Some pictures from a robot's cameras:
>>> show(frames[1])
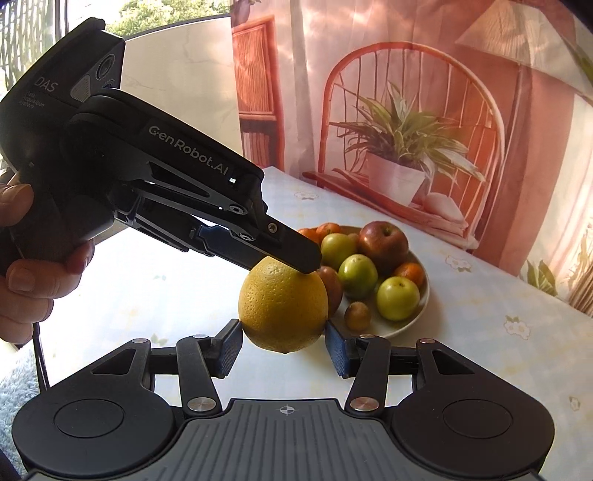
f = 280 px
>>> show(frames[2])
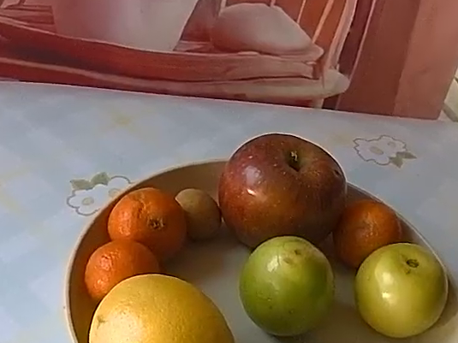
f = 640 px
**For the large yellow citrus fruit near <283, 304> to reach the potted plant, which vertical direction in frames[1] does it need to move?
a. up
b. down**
a.

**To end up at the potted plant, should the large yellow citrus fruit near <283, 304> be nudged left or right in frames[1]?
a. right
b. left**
a.

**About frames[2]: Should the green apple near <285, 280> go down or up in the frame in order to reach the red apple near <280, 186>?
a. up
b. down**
a.

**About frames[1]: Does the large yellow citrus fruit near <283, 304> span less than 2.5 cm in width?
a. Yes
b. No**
b.

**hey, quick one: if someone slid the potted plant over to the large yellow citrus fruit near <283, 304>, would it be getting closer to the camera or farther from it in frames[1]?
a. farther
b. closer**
b.

